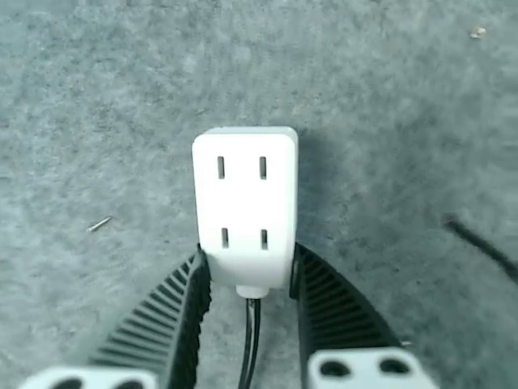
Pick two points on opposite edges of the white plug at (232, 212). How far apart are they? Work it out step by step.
Actual size ≈ 3.0 cm
Opposite edges: (197, 212), (296, 212)
Size in pixels = 296 - 197 = 99 px
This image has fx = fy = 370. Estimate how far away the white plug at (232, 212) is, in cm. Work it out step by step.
Depth = focal length × actual size / size in pixels = 370 × 3.0 / 99 = 11.2 cm
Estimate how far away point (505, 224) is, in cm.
14.3
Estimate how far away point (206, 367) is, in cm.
14.8
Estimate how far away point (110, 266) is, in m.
0.146
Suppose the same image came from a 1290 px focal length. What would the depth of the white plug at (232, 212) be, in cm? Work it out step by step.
Depth = focal length × actual size / size in pixels = 1290 × 3.0 / 99 = 39.1 cm
